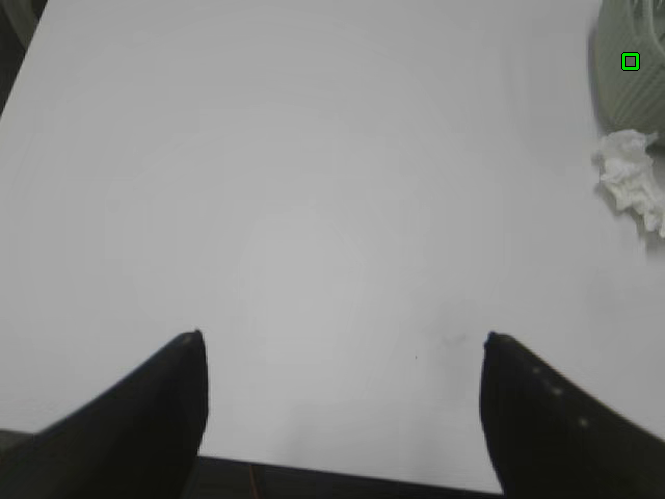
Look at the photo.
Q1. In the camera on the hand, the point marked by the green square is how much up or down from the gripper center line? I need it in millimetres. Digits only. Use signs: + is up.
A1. 61

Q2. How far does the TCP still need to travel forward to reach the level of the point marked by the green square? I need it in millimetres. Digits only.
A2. 268

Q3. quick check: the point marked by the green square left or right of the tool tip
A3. right

